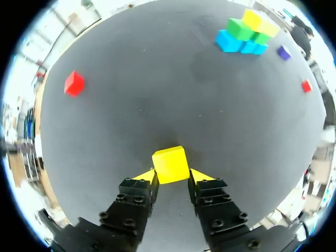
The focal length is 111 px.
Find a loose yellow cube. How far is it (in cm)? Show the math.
Location: (169, 164)
Opposite edges: (154, 169), (187, 161)
Span in pixels = √((187 − 154)² + (169 − 161)²) = 34 px
Real span ≈ 3.0 cm
Depth = focal length × real span ÷ span in pixels = 111 × 3.0 ÷ 34 = 9.8 cm
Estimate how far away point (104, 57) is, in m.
0.145
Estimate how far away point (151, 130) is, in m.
0.128
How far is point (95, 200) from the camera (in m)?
0.119
